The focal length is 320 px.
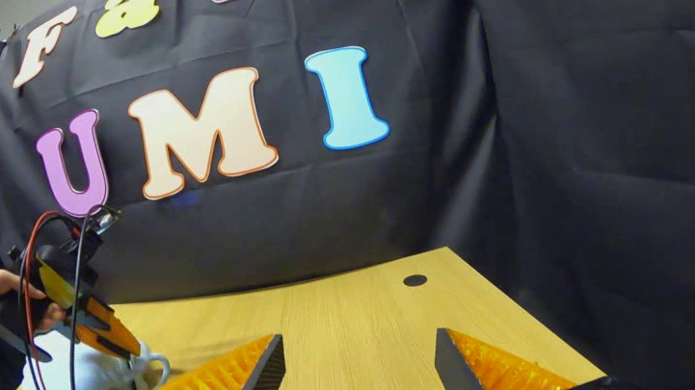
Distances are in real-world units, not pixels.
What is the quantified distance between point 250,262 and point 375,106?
0.572 m

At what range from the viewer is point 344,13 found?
731 millimetres

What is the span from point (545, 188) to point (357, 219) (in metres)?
0.523

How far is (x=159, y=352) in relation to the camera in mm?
508

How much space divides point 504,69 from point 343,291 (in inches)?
32.24

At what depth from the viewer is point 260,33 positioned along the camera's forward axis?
2.332ft

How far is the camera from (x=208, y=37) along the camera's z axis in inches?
26.91

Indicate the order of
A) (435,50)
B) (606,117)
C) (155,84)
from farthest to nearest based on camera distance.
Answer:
(435,50)
(155,84)
(606,117)

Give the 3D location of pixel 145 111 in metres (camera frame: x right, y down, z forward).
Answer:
(-0.540, -0.261, 0.662)

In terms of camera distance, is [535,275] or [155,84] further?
[535,275]

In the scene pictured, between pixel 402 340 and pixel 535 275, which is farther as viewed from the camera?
pixel 535 275

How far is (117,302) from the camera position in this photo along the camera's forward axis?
2.399ft

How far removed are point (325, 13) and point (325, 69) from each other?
21.6 centimetres

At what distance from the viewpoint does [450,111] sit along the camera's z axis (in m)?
0.800

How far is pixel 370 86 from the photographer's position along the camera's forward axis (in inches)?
29.80

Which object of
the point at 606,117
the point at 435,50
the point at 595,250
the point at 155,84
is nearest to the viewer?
the point at 606,117

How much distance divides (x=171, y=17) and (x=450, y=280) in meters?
1.126

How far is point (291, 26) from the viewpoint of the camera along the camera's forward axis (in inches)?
28.37

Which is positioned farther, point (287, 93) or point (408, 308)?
point (287, 93)

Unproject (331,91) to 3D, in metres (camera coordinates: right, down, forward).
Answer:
(-0.043, -0.301, 0.746)

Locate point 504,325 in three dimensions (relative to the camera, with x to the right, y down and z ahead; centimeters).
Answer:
(28.2, 26.2, 45.1)

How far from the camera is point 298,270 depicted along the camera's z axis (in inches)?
31.37

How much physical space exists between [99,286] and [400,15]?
4.346 ft
